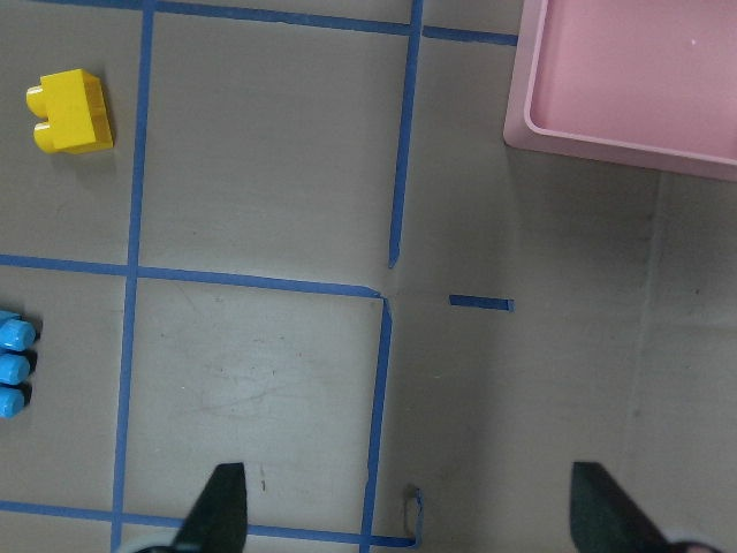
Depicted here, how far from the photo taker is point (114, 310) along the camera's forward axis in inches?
19.53

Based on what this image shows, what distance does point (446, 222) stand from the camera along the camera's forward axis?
49.0cm

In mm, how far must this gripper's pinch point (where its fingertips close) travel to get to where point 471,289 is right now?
347

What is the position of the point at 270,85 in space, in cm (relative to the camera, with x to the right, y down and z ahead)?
(-9.1, -17.4, 48.1)

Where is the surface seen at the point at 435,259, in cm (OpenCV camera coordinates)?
(5.9, -1.8, 49.3)

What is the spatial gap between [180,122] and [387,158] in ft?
0.625

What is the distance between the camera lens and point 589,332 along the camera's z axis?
49.8cm

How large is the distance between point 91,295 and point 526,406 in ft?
1.375

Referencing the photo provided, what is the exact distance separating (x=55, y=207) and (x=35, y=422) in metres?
0.203

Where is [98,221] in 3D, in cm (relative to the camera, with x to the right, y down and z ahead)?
(-25.1, -5.2, 49.0)

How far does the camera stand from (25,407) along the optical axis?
0.503 m

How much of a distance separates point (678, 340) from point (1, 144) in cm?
65.0

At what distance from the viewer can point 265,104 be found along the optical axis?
0.482m

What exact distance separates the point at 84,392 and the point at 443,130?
413mm

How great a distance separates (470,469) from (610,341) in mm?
178

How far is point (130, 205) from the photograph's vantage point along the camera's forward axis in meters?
0.489

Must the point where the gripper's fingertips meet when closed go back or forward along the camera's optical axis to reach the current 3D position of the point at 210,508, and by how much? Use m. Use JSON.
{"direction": "back", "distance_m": 0.040}

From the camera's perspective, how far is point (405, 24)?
0.478 metres

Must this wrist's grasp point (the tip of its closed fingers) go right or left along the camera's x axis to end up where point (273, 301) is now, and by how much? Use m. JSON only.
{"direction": "left", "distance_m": 0.103}

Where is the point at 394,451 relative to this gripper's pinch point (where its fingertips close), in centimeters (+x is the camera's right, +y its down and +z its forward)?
(0.9, 10.6, 34.5)

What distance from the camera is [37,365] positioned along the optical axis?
1.640 ft

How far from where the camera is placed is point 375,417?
50.3 cm
